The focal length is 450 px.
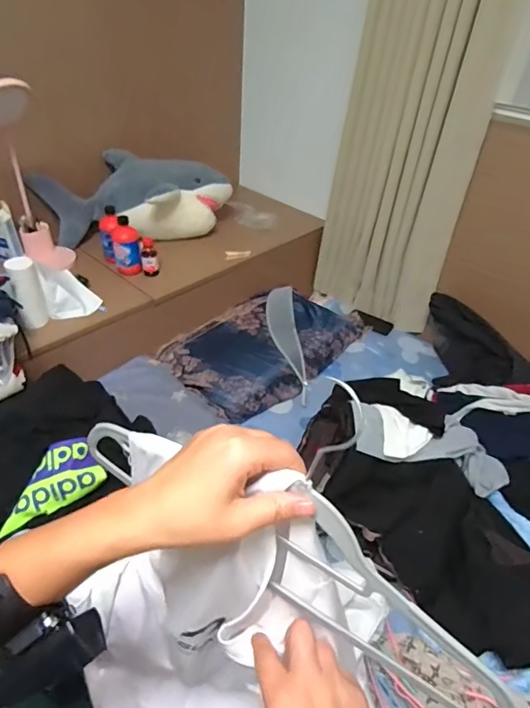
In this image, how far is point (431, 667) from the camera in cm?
77.1

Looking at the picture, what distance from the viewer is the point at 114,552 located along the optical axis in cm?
28.2

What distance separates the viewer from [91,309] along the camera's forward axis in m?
1.114

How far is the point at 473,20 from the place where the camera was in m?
1.051

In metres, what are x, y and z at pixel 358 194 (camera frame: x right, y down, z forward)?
(0.297, -0.508, 1.423)

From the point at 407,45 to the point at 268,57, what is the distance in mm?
665

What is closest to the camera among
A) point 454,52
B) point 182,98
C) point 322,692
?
point 322,692

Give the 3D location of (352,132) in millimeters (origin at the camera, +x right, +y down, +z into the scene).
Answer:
(261, -661, 1332)

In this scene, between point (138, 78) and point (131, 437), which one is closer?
point (131, 437)

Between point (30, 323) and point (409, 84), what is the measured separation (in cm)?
114.0

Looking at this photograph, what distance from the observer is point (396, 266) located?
1.489 m

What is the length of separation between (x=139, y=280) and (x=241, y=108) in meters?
0.890

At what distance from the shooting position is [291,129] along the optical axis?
5.681 feet

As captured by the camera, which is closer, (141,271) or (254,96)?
(141,271)

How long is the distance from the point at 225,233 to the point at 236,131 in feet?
1.717

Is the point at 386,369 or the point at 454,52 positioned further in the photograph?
the point at 386,369

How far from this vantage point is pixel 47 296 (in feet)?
3.447

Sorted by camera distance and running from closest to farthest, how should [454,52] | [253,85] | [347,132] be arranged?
[454,52] → [347,132] → [253,85]

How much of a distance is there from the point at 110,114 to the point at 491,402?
1.325 m

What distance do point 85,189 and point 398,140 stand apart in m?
0.934

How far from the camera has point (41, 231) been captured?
1.248 meters

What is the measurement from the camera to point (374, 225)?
1441mm

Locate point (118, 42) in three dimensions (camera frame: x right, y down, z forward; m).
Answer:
(-0.406, -0.864, 1.243)
